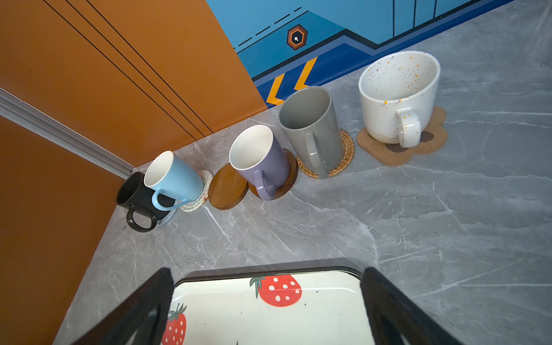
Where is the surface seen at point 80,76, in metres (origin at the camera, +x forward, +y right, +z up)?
(0.485, -0.474, 0.214)

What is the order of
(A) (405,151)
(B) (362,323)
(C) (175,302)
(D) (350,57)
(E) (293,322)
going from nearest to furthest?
(B) (362,323), (E) (293,322), (A) (405,151), (C) (175,302), (D) (350,57)

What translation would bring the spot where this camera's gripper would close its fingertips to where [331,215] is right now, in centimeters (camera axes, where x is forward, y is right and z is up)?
(21.0, 9.9, -2.1)

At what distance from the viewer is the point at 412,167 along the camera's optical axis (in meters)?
0.285

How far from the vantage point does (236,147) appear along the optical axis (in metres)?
0.352

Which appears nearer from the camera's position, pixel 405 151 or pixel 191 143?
pixel 405 151

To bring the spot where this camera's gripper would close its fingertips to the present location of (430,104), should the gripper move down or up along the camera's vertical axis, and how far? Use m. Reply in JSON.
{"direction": "up", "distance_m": 0.125}

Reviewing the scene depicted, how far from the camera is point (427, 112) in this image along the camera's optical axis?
0.826ft

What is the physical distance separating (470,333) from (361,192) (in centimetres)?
16.8

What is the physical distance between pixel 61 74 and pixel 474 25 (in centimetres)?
90.6

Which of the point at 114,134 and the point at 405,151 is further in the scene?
the point at 114,134

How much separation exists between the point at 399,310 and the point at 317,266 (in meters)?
0.226

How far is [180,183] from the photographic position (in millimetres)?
412

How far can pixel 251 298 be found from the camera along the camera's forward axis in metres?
0.293

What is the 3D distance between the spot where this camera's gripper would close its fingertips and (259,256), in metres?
0.249

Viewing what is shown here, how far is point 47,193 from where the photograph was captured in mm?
548

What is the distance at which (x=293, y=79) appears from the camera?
1.619 ft

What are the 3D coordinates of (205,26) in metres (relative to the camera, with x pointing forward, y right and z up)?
(0.405, -0.134, 0.274)

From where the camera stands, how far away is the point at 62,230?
54.7cm

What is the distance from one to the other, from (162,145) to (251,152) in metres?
0.467

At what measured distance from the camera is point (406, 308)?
0.067 metres

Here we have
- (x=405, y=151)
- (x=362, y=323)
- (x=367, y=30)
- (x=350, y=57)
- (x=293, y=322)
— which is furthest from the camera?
(x=350, y=57)

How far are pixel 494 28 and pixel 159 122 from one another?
785 mm

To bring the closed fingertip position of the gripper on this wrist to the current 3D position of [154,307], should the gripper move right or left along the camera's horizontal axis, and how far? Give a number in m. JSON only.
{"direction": "left", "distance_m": 0.046}

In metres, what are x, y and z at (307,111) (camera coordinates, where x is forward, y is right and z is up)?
(0.313, 0.061, 0.084)

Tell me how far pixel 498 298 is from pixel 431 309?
2.29 inches

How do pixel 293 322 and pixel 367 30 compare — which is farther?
pixel 367 30
